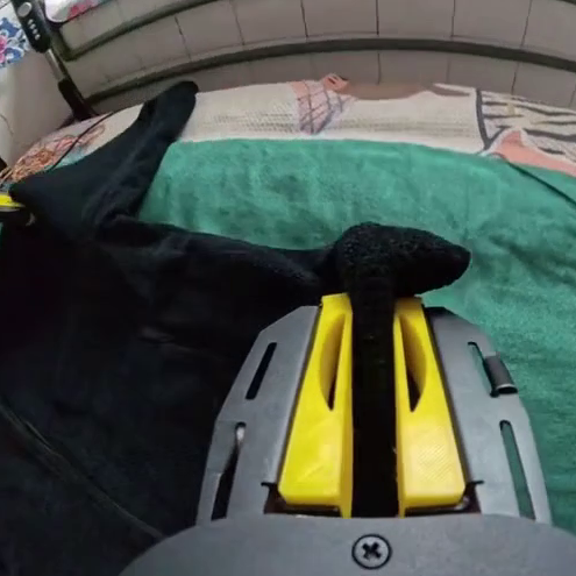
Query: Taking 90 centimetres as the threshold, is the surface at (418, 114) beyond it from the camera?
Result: no
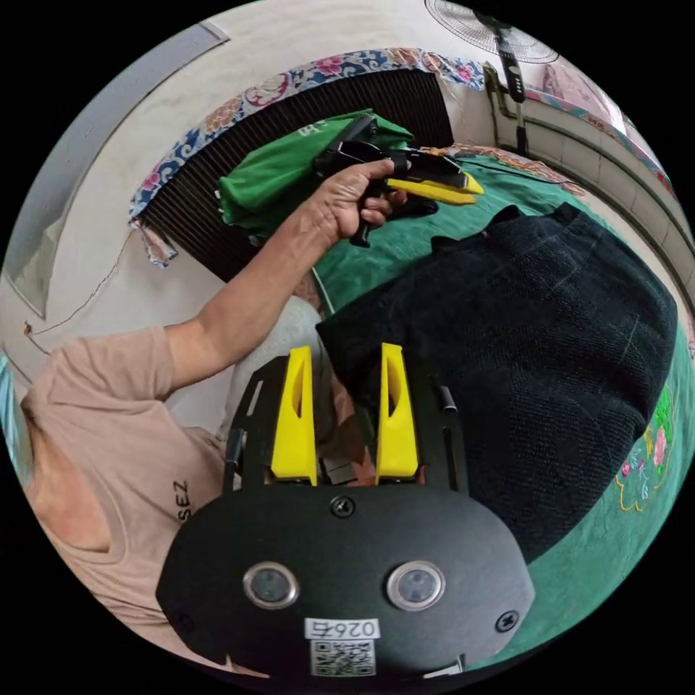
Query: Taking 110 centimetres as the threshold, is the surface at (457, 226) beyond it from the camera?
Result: no
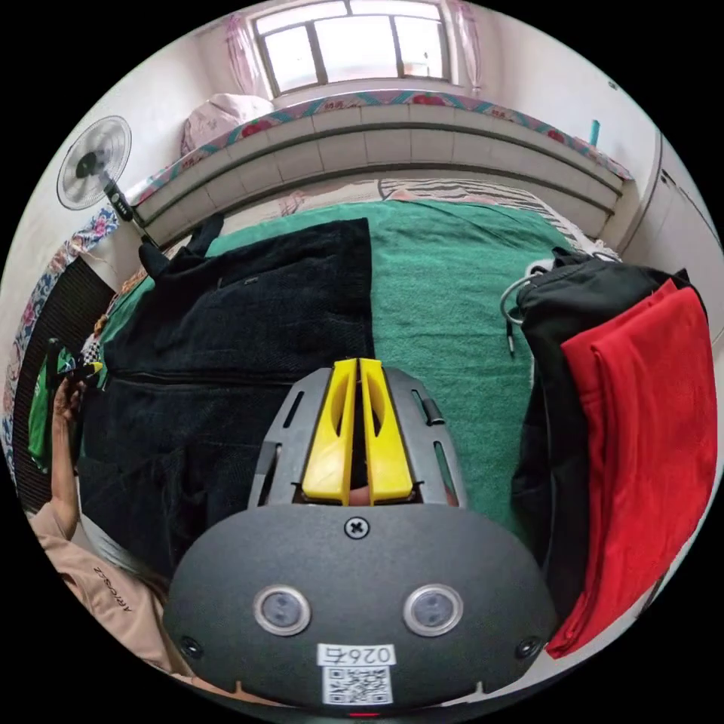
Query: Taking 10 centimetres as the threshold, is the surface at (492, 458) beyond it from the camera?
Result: yes
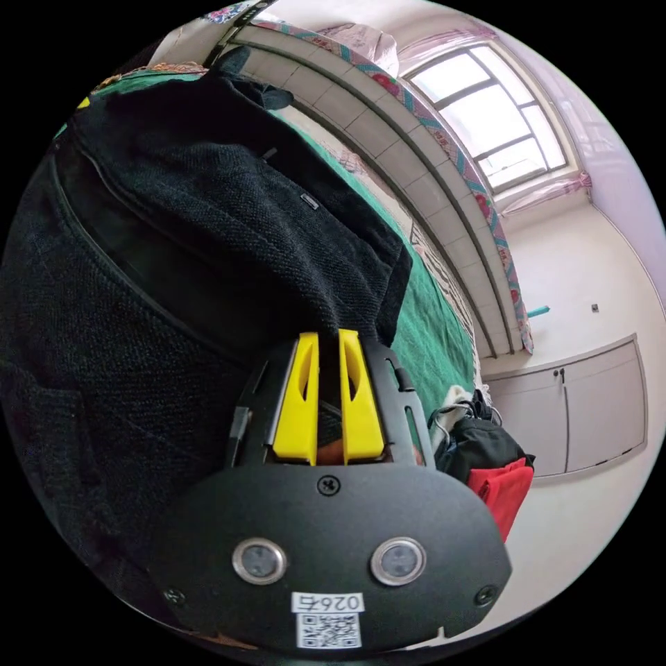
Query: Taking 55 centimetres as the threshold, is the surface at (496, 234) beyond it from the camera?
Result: yes
